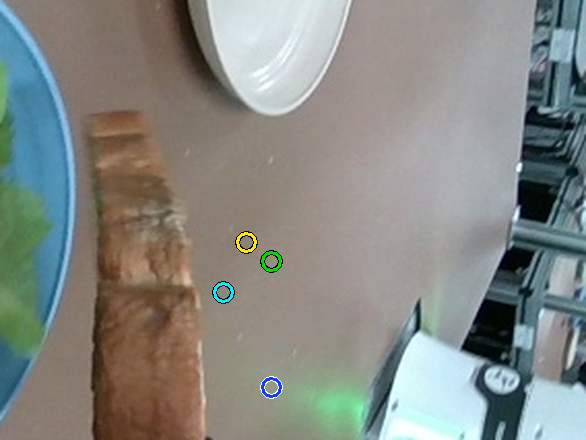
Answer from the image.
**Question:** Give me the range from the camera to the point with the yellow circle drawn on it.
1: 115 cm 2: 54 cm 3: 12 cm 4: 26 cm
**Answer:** 2: 54 cm

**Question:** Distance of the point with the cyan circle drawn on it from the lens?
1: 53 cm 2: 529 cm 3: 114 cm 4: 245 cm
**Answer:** 1: 53 cm

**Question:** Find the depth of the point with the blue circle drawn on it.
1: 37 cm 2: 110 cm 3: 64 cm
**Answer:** 3: 64 cm

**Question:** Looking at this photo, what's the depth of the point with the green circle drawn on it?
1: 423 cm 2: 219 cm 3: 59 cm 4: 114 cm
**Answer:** 3: 59 cm

